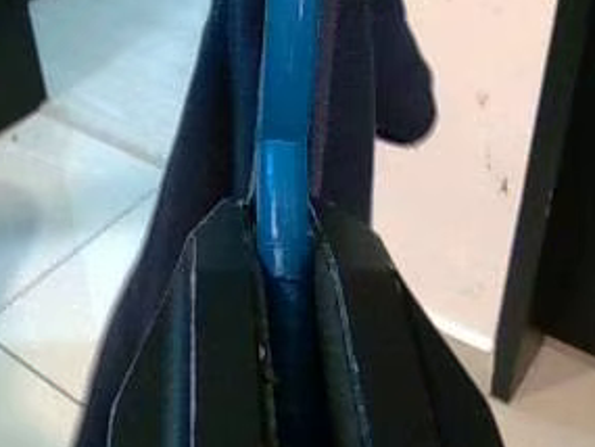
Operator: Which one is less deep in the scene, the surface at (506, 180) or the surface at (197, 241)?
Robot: surface at (197, 241)
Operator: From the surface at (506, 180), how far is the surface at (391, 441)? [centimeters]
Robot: 88.7
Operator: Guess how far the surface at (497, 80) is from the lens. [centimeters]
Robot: 88.3
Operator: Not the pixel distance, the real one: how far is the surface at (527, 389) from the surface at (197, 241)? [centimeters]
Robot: 102.7
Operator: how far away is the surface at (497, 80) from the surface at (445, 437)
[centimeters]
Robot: 85.1
